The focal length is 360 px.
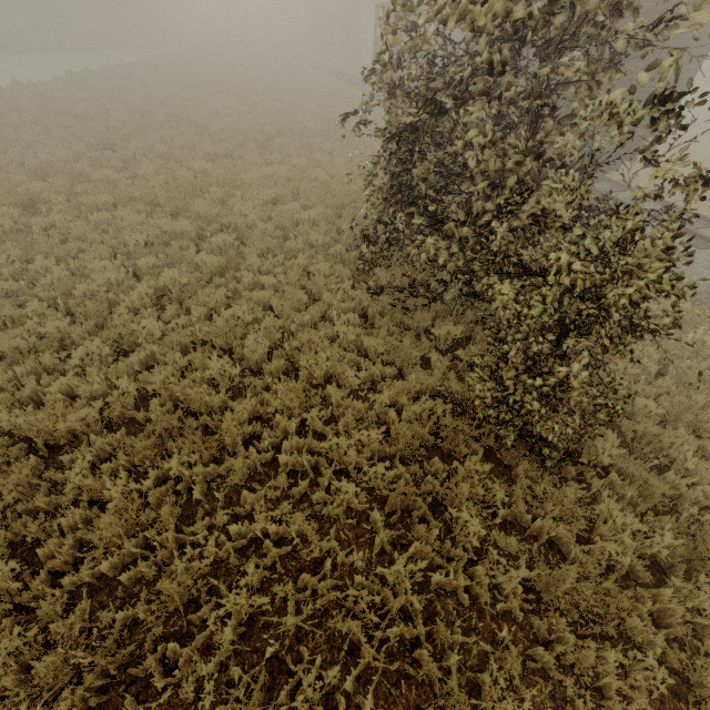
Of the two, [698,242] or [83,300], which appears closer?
[83,300]

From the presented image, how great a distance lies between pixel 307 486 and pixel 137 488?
2352 mm

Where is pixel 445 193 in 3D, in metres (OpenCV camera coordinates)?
(1.28, -2.29, 5.03)

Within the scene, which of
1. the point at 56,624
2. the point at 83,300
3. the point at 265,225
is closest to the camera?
the point at 56,624

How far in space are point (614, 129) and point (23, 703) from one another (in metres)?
6.65

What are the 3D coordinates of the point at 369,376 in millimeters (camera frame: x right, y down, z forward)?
(276, 399, 6543)

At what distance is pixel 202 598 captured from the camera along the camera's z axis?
393 cm

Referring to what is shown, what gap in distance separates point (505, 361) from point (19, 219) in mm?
12883

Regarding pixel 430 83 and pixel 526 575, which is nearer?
pixel 526 575

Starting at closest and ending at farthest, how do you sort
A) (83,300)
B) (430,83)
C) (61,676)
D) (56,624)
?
(61,676), (56,624), (430,83), (83,300)

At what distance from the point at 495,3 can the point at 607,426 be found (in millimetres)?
6116

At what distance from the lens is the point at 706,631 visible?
13.1 ft

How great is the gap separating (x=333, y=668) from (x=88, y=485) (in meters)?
3.72

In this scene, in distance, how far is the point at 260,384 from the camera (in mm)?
6395

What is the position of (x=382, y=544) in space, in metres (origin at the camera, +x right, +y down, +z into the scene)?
(0.35, 2.41, 4.52)

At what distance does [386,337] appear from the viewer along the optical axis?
7.15 m

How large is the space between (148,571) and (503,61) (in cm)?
645

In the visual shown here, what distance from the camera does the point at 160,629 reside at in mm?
3773

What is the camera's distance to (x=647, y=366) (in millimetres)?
6910

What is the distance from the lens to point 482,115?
15.1 feet

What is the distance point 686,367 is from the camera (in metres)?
6.39

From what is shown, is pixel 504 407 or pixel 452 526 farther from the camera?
pixel 452 526
